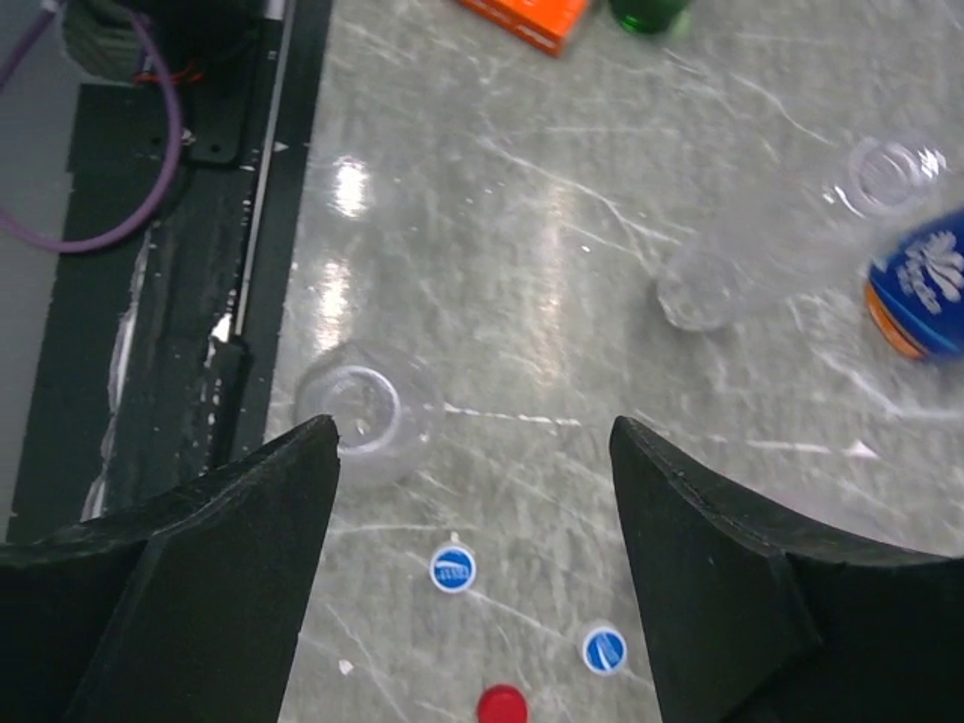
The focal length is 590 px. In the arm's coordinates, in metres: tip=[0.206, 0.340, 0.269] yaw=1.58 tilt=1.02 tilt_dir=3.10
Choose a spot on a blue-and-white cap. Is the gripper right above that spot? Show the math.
Blue-and-white cap: at (454, 561)
Spot straight below the gripper: (458, 440)
Error right in the image ≈ -0.002 m
Error up in the image ≈ -0.076 m
Image right, in the arm's axes = (cos(yaw), sin(yaw)) = (cos(1.58), sin(1.58)) = (-0.009, 1.000)
Image up, in the arm's axes = (-sin(yaw), cos(yaw)) = (-1.000, -0.009)
Move = error right × image right + error up × image up = -0.002 × (-0.009, 1.000) + (-0.076) × (-1.000, -0.009) = (0.076, -0.001) m
Goal = tip + move = (0.206, 0.340) + (0.076, -0.001) = (0.282, 0.339) m
Distance to move = √(0.076² + (-0.001)²) = 0.076 m
Lined up (within 0.02 m)? 0.076 ≥ 0.02, so no
